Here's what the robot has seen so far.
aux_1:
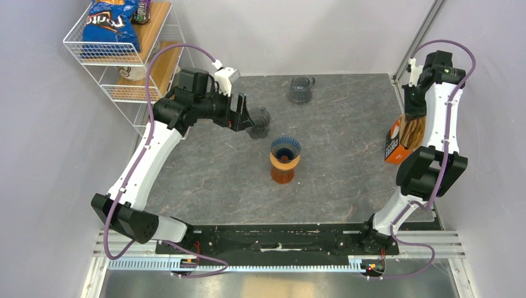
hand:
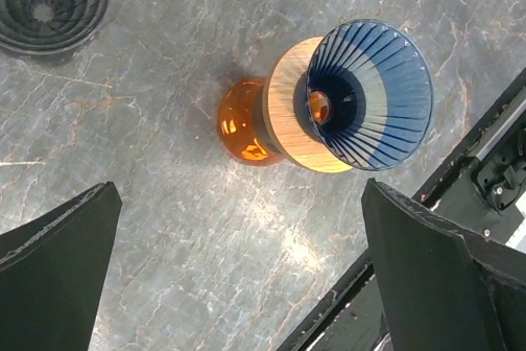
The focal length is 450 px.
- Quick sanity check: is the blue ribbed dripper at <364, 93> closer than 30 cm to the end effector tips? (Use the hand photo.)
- yes
